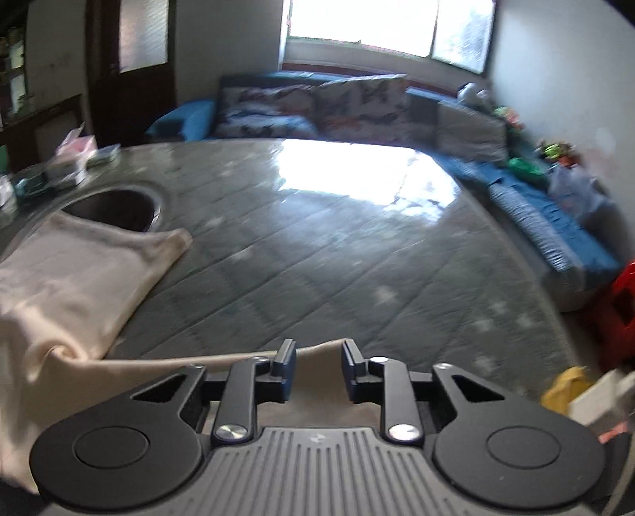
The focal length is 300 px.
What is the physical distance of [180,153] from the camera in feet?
1.657

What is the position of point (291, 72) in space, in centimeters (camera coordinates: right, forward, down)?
(-19.5, 178.6, -149.1)

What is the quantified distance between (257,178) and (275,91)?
1620 mm

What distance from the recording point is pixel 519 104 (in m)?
1.880

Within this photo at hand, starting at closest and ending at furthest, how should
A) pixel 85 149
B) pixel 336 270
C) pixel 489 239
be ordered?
pixel 336 270, pixel 489 239, pixel 85 149

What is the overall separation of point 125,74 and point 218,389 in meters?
2.866

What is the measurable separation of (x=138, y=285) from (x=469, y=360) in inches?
12.12

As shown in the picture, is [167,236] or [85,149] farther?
[85,149]

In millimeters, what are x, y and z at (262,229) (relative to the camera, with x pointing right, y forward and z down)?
(-63, 326, -51)

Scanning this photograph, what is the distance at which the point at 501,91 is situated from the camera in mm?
2096

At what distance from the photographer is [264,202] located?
37.4 centimetres

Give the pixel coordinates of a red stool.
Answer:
(619, 309)

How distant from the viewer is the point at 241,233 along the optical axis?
1.045 feet

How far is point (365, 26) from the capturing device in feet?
6.585

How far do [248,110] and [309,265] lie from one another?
175.3 centimetres

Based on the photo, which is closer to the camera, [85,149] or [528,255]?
[85,149]

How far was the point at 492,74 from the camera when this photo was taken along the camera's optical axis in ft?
7.054

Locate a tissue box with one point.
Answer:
[75, 151]

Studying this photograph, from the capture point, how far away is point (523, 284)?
29.6cm
